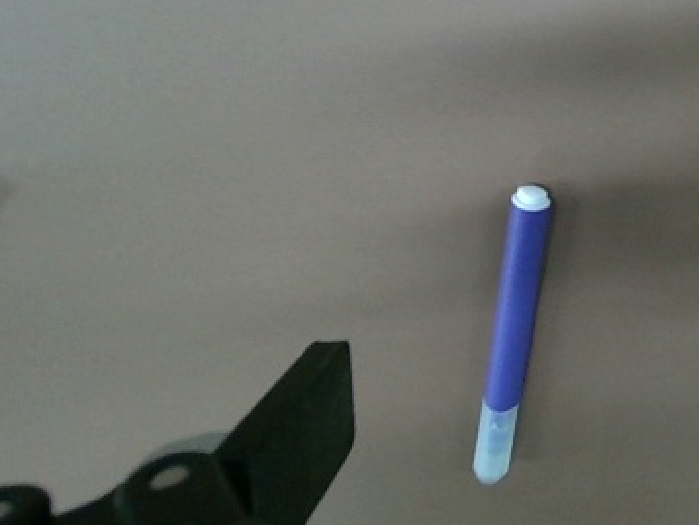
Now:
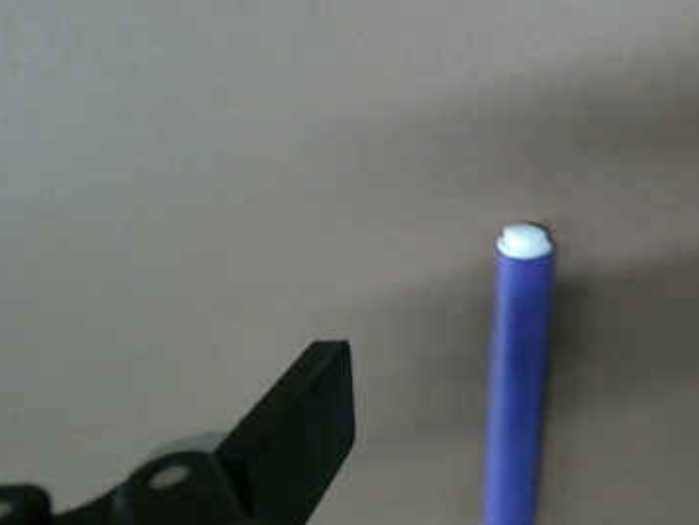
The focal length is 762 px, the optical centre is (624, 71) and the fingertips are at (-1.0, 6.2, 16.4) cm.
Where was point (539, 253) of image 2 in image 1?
[543, 206]
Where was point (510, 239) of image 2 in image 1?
[519, 195]
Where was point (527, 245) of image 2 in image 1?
[533, 200]
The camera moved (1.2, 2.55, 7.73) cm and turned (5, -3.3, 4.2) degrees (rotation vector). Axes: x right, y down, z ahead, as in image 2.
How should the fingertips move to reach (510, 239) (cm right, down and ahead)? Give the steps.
In image 1: (519, 195)
Lens distortion: small
Without the rotation = (519, 195) rotated by (-5, 3.3, -4.2) degrees = (574, 269)
Shift in x = 574 − 510 = 64 px
Pixels from centre = 574 − 624 = -50 px
Depth = (focal length × move right − pixels from centre × move ahead) ÷ shift = (762 × 1.2 − (-50) × 7.73) ÷ 64 = (914.4 − (-386.5)) ÷ 64 = 1300.9 ÷ 64 = 20.3 cm
Right of the camera = (x − centre x) × depth ÷ focal length = (510 − 624) × 20.3 ÷ 762 = -3.0 cm
Down from the camera = (y − centre y) × depth ÷ focal length = (239 − 71) × 20.3 ÷ 762 = 4.5 cm
Offset = (right, down, depth) − fingertips = (-3.0, 4.5, 20.3) − (-1.0, 6.2, 16.4) = (-2.0, -1.7, 3.9) cm
Would closing now pinch that exact spot? no
